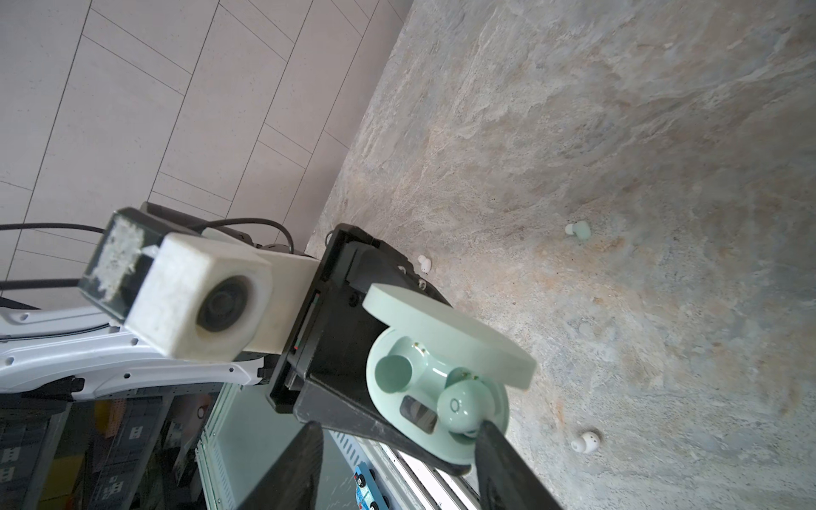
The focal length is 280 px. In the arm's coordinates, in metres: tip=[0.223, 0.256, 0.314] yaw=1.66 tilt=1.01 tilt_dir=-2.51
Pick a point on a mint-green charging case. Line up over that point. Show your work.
Mint-green charging case: pixel (460, 383)
Where the gripper would land: (422, 432)
Gap right in the picture ≈ 0.018 m
Gap up in the picture ≈ 0.015 m
Picture right, in the arm's axes = (cos(yaw), sin(yaw)) = (cos(1.66), sin(1.66)) = (-0.089, 0.996)
Picture up, in the arm's axes = (-sin(yaw), cos(yaw)) = (-0.996, -0.089)
Move = gap right × picture right + gap up × picture up = 0.018 × (-0.089, 0.996) + 0.015 × (-0.996, -0.089) = (-0.017, 0.017) m
Goal = tip + move = (0.223, 0.256) + (-0.017, 0.017) = (0.206, 0.273) m
Distance to move = √((-0.017)² + 0.017²) = 0.024 m
Lined up already (within 0.02 m)? 0.024 ≥ 0.02, so no
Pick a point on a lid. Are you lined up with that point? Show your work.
Lid: pixel (457, 338)
Where the gripper would land: (422, 432)
Gap right in the picture ≈ 0.031 m
Gap up in the picture ≈ 0.026 m
Picture right, in the arm's axes = (cos(yaw), sin(yaw)) = (cos(1.66), sin(1.66)) = (-0.089, 0.996)
Picture up, in the arm's axes = (-sin(yaw), cos(yaw)) = (-0.996, -0.089)
Move = gap right × picture right + gap up × picture up = 0.031 × (-0.089, 0.996) + 0.026 × (-0.996, -0.089) = (-0.029, 0.029) m
Goal = tip + move = (0.223, 0.256) + (-0.029, 0.029) = (0.194, 0.285) m
Distance to move = √((-0.029)² + 0.029²) = 0.041 m
Lined up (within 0.02 m)? 0.041 ≥ 0.02, so no
